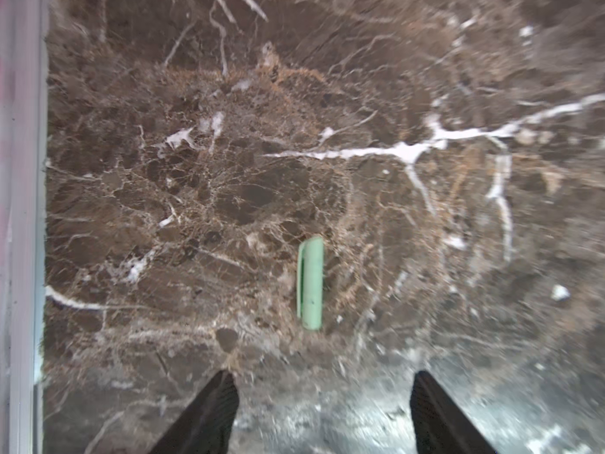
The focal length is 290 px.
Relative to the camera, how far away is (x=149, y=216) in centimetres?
21.4

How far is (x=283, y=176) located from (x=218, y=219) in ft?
0.18

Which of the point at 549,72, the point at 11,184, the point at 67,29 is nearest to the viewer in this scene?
the point at 549,72

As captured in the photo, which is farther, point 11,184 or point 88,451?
point 11,184

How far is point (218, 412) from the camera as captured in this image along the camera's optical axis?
0.08 meters

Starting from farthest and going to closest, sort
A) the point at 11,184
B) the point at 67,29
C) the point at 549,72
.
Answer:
the point at 11,184 > the point at 67,29 > the point at 549,72

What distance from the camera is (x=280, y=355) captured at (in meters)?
0.21

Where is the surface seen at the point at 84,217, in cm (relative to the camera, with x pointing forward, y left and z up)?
(21.7, 15.3, 0.6)

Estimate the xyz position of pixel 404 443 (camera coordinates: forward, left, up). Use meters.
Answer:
(0.208, -0.074, -0.145)

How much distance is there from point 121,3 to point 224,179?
5.32 inches

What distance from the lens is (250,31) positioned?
20.4 centimetres

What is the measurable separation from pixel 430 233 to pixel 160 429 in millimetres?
233

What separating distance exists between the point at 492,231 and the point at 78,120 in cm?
30.0

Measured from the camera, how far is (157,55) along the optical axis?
0.687 ft

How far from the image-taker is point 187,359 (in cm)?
21.6

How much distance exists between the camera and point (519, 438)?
0.20 m

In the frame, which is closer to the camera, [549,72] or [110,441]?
[549,72]

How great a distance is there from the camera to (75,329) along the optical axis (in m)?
0.22

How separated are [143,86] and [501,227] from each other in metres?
0.27

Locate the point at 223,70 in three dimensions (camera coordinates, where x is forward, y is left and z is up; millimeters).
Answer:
(207, 55, 103)

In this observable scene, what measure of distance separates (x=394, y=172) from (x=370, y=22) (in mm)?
99

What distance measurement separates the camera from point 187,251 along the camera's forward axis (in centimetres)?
21.3

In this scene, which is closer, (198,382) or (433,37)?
(433,37)
